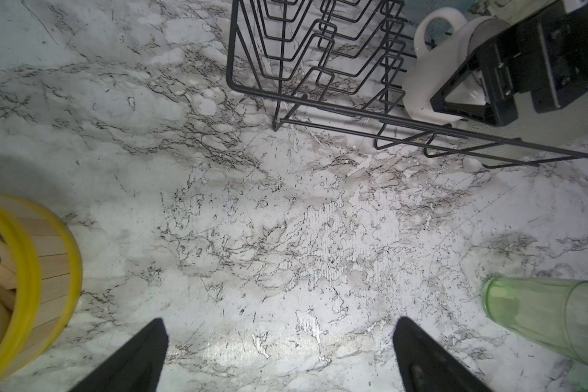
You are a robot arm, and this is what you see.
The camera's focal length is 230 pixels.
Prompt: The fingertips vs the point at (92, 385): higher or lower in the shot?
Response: Higher.

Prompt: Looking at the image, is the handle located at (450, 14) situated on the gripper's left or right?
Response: right

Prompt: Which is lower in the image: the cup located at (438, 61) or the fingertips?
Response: The fingertips.

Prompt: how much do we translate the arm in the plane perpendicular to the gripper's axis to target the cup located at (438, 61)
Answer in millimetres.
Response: right 176 / up 101

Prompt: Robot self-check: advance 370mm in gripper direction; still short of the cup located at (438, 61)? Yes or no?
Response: No.

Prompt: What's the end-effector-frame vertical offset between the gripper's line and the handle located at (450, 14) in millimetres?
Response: up 141

